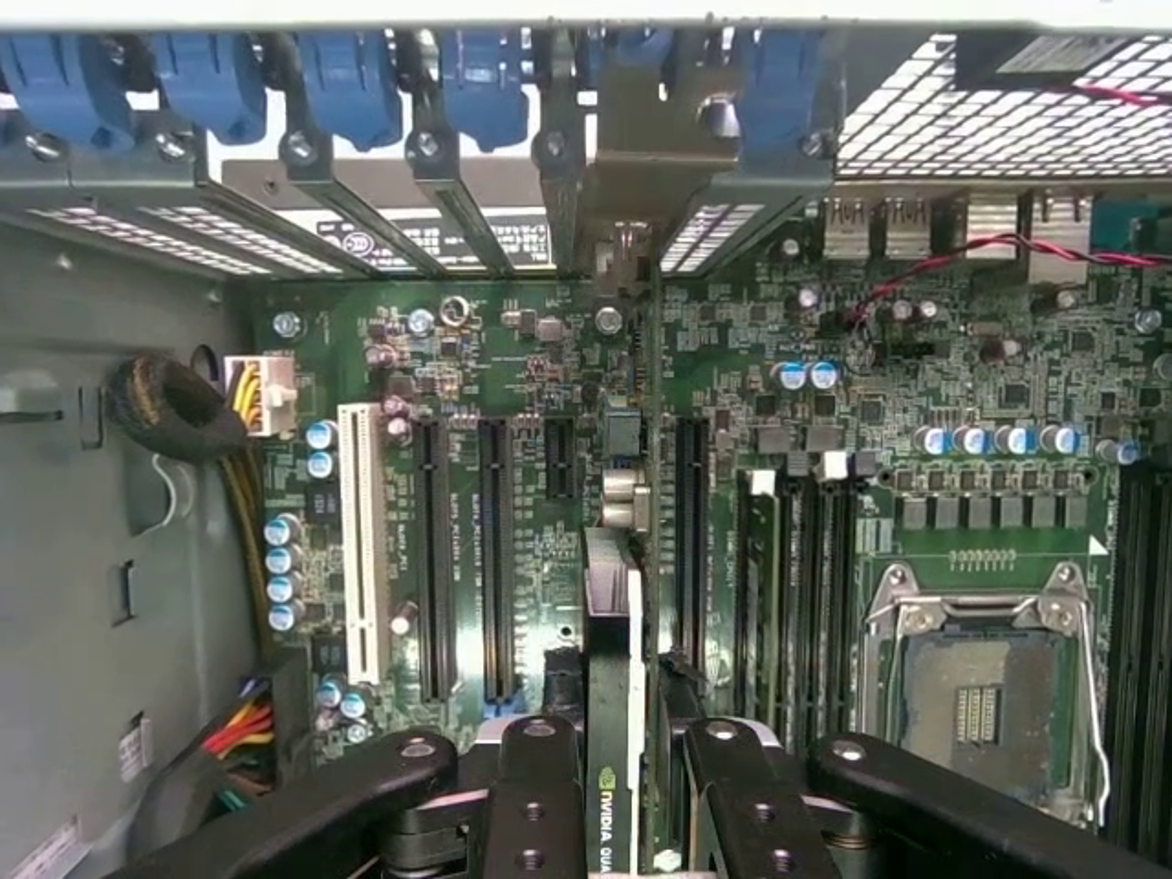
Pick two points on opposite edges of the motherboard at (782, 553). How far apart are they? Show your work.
Physical size ≈ 27.1 cm
Endpoints: (269, 591), (1113, 530)
Apparent size = √((1113 − 269)² + (591 − 530)²) = 846 px
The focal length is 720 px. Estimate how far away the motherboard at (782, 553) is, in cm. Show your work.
Distance = focal length × physical size ÷ apparent size = 720 × 27.1 ÷ 846 = 23.1 cm
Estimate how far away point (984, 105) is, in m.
0.135
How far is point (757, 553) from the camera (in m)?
0.230
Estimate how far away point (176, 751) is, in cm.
19.2
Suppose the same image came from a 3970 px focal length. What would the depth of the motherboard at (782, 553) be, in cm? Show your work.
Distance = focal length × physical size ÷ apparent size = 3970 × 27.1 ÷ 846 = 127.2 cm
